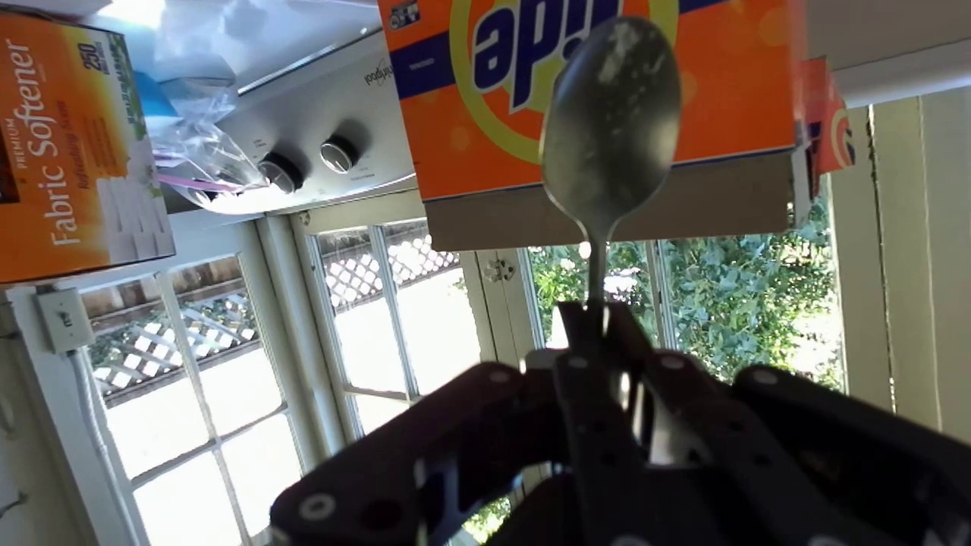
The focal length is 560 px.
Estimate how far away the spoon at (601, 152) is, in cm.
15.0
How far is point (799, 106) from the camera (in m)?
0.247
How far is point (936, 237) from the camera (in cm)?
65.8
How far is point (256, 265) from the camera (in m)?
1.592
